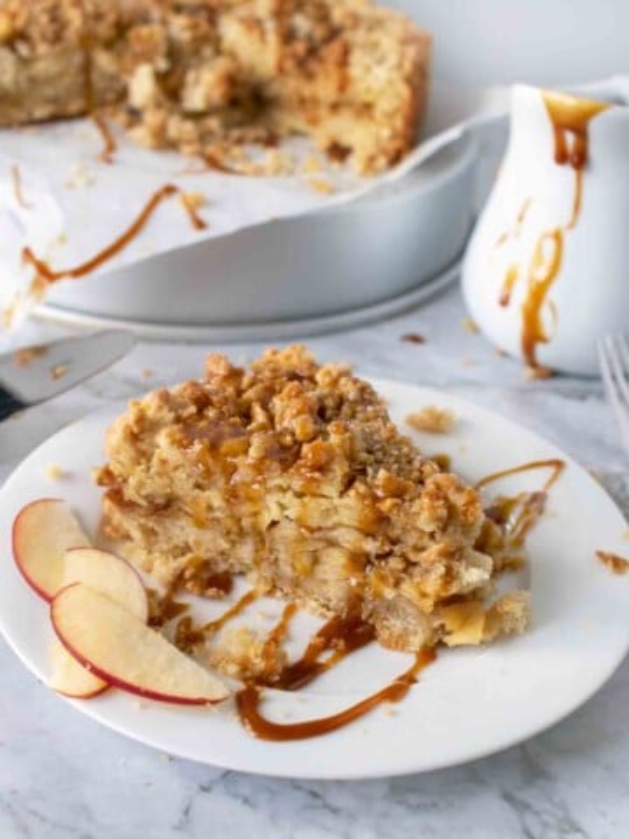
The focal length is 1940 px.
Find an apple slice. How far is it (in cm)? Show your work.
Location: (128, 651)
Edge pixels: (53, 603), (219, 701)
Apparent span = √((219 - 53)² + (701 - 603)²) = 193 px
Real span ≈ 5.0 cm
Depth = focal length · real span / apparent span = 1940 · 5.0 / 193 = 50.3 cm
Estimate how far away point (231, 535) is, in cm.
55.5
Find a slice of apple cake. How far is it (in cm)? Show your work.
Location: (304, 500)
Edge pixels: (116, 423), (525, 595)
Apparent span = √((525 - 116)² + (595 - 423)²) = 444 px
Real span ≈ 12.5 cm
Depth = focal length · real span / apparent span = 1940 · 12.5 / 444 = 54.6 cm
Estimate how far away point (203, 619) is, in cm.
53.8
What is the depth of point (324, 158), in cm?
75.3
